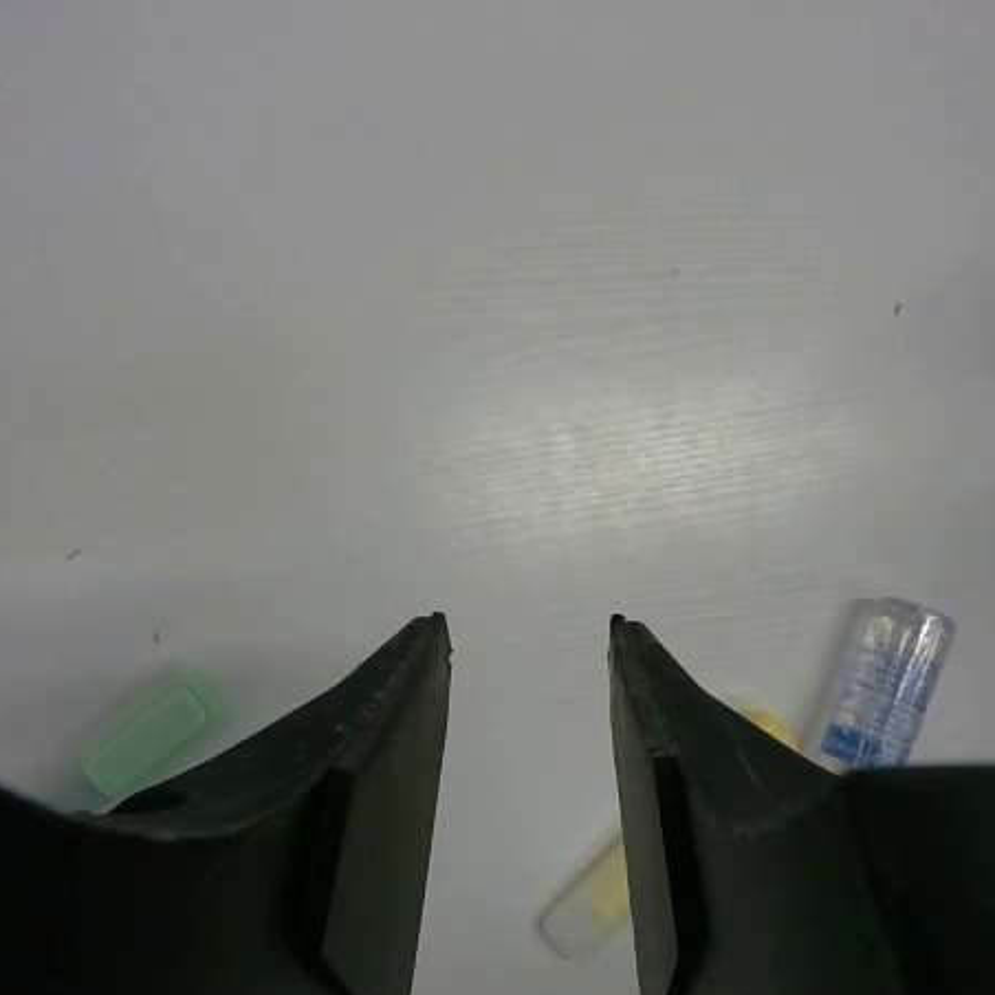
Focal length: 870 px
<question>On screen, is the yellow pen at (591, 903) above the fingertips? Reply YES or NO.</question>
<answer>NO</answer>
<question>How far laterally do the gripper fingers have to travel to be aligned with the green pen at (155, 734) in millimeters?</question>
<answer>left 131 millimeters</answer>
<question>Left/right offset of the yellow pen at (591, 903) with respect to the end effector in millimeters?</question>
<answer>right 17 millimeters</answer>
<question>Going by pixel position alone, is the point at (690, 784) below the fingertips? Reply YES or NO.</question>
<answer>YES</answer>
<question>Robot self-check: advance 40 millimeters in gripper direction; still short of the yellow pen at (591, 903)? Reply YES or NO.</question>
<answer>NO</answer>
